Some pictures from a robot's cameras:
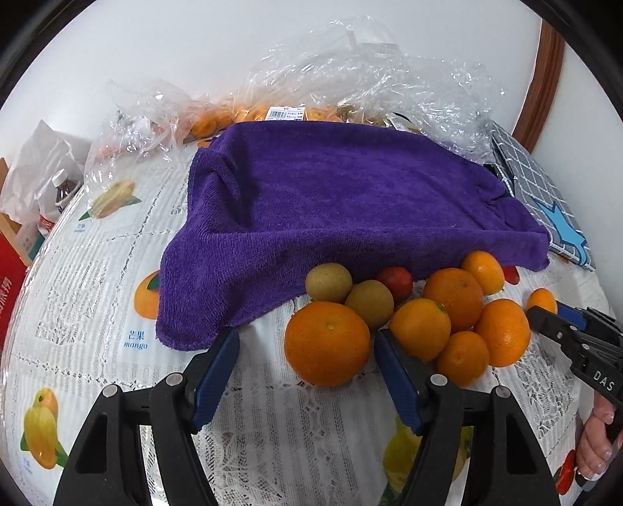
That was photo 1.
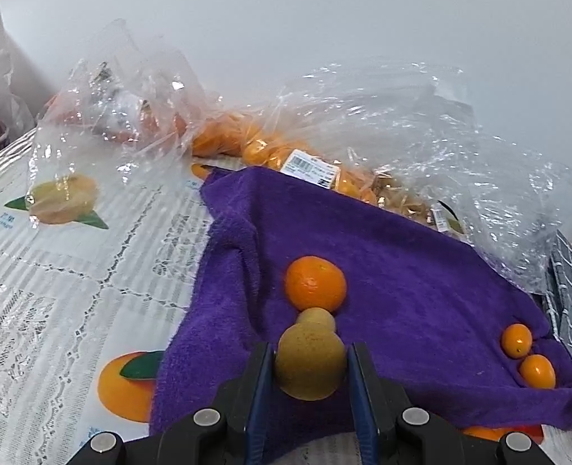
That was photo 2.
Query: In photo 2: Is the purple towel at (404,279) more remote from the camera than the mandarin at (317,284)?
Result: Yes.
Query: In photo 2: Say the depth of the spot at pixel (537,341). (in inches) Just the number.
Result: 11.0
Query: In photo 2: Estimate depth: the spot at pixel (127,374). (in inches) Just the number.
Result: 5.6
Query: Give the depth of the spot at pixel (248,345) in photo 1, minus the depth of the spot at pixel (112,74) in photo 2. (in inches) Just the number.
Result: -6.0
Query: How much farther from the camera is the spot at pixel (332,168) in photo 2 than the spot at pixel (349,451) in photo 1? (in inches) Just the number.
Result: 11.8
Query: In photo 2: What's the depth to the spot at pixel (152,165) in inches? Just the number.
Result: 11.6
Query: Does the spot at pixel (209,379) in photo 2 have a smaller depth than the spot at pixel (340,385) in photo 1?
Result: No.
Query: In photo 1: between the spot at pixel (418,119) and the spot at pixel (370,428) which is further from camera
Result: spot at pixel (418,119)
